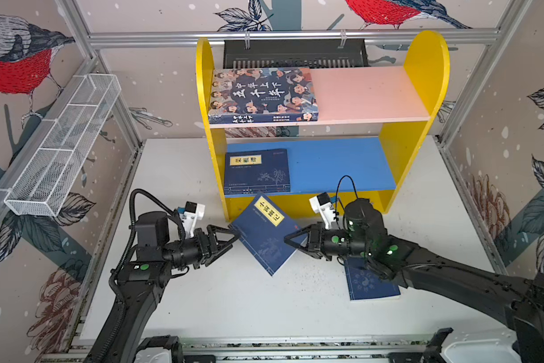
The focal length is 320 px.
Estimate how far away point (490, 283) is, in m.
0.486
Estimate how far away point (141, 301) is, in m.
0.534
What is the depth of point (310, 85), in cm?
75.4
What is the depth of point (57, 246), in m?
0.840
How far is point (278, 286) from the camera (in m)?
0.879
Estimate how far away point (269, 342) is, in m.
0.808
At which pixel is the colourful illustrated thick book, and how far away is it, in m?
(239, 95), 0.723 m
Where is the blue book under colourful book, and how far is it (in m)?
(251, 172), 0.928 m
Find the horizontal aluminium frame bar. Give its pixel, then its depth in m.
(452, 34), 0.925 m
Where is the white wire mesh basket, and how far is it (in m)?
(39, 188), 0.706 m
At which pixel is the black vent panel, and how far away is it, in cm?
(260, 54), 95.5 cm
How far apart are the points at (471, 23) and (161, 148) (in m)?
1.098
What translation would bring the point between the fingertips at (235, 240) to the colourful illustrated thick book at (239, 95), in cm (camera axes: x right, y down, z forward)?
1.6, -33.5, -5.0
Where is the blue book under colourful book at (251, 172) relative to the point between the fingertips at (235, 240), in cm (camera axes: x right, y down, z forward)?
2.9, -16.1, 15.6
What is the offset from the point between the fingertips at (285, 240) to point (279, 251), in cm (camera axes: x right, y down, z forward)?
-1.4, 2.4, -0.8
